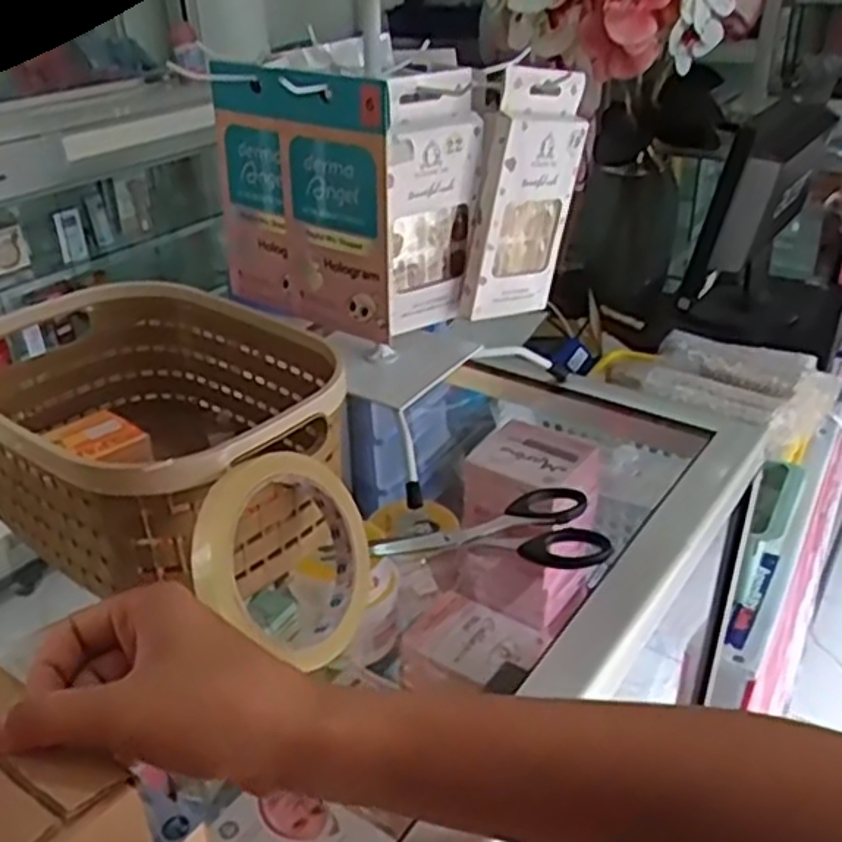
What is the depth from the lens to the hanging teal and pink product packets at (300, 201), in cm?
51.2
